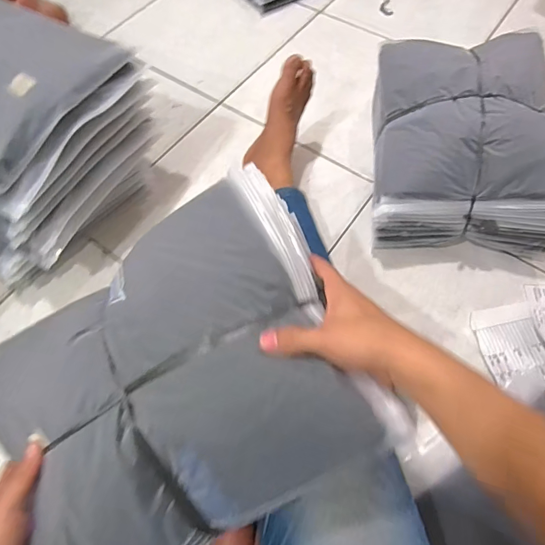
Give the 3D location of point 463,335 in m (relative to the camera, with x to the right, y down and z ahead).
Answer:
(0.301, 0.097, 0.600)

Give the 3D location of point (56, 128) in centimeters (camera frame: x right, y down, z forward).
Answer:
(-27.3, -18.5, 50.7)

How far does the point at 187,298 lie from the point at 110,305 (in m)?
0.09

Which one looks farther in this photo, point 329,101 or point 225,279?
point 329,101

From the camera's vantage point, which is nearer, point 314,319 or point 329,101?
point 314,319

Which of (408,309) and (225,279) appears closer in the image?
(225,279)

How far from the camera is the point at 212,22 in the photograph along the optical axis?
948 millimetres

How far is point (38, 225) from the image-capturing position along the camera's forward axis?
1.853 ft

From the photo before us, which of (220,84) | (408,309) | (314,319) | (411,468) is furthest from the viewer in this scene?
(220,84)

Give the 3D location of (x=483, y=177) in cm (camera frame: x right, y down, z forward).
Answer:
(30.8, -13.9, 54.4)

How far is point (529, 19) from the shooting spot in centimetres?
87.6

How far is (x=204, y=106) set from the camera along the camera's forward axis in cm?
85.4

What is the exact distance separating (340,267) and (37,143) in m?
0.47

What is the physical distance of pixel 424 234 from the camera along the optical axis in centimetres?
61.9

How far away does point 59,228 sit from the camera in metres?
0.58

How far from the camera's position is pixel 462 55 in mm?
584

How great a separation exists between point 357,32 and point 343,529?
97.0cm

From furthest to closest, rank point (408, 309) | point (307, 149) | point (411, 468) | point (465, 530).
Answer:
point (307, 149), point (408, 309), point (411, 468), point (465, 530)

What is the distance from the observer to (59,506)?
0.36 m

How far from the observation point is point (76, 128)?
20.72 inches

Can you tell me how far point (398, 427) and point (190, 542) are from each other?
21.9cm

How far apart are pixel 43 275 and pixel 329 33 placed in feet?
2.62

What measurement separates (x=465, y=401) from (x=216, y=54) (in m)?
0.92
